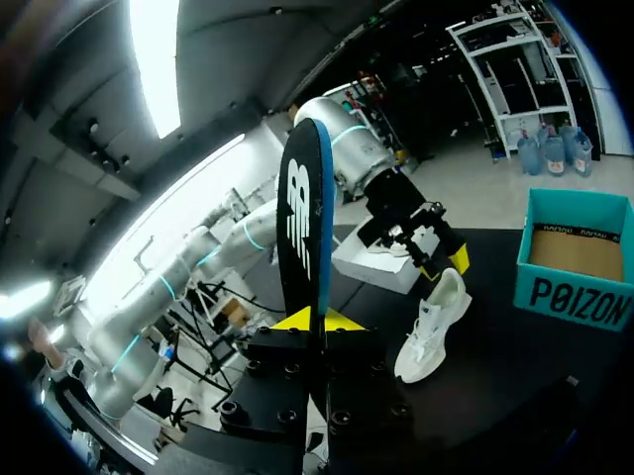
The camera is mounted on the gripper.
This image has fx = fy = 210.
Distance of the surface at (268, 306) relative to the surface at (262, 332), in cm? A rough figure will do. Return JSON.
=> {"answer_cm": 108}
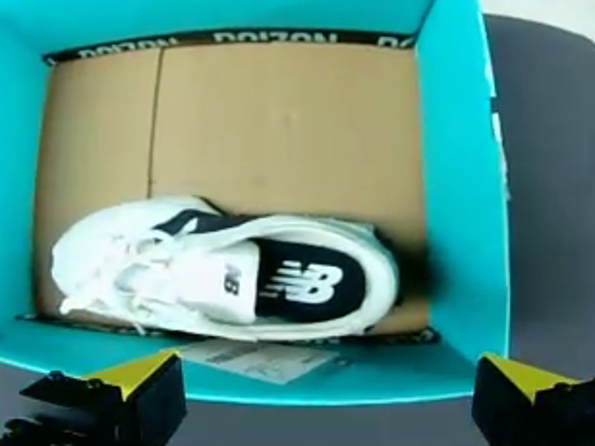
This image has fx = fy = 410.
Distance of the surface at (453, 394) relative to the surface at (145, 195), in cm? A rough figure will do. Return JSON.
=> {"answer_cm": 31}
